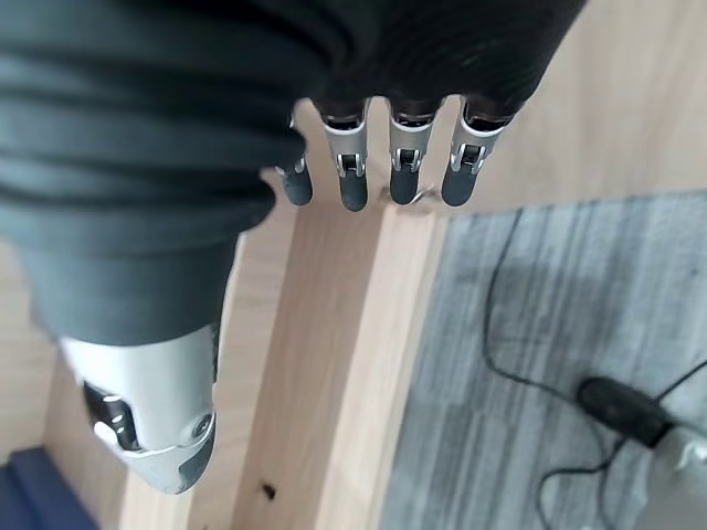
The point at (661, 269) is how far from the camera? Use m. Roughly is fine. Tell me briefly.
The camera sees the point at (661, 269) at a depth of 0.51 m.
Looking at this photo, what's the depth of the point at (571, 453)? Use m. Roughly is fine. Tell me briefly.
Along the camera's viewing axis, the point at (571, 453) is 0.55 m out.
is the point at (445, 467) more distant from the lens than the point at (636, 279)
yes
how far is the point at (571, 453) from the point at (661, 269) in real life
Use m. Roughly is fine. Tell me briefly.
The real-world distance between the point at (661, 269) and the point at (571, 453) is approximately 0.31 m.
